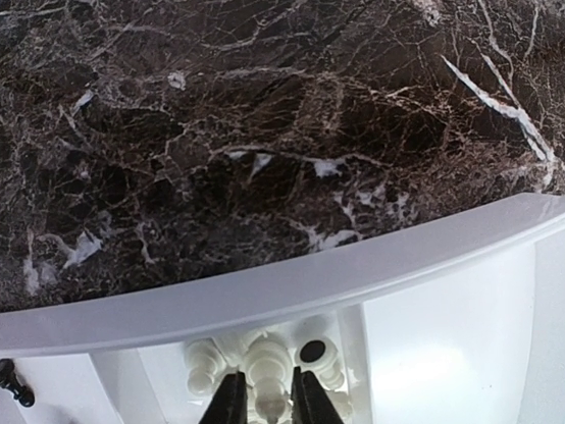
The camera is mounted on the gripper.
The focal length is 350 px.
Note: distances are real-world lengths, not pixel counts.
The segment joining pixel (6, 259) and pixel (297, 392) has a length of 12.5cm.
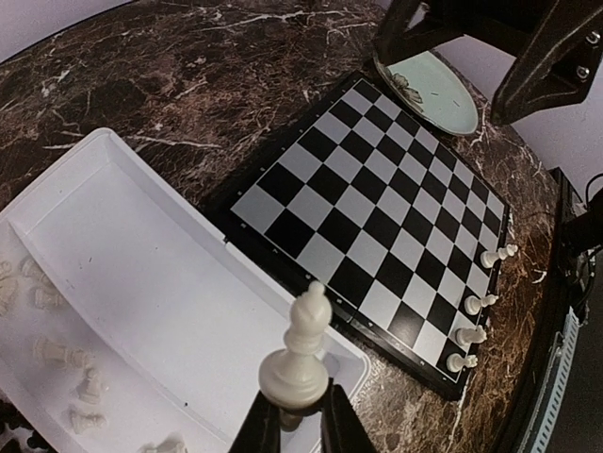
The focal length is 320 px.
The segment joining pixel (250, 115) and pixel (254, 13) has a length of 21.1cm.
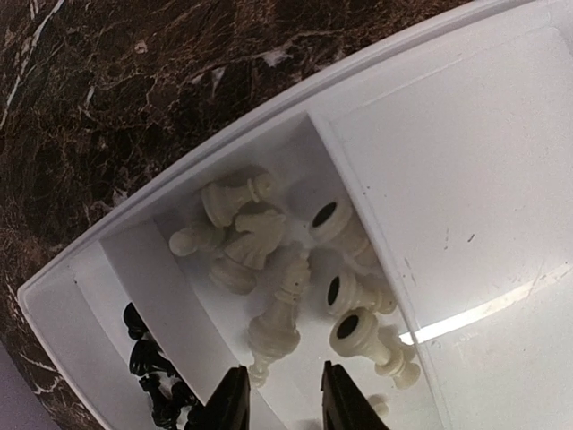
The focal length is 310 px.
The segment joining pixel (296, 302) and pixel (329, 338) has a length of 2.1cm.
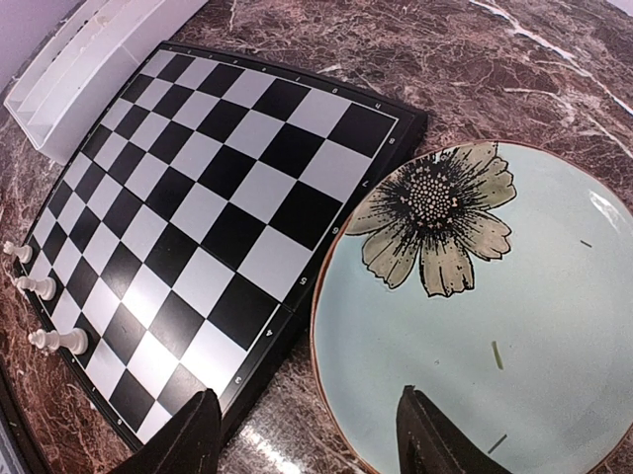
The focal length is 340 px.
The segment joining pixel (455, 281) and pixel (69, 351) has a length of 26.7cm.
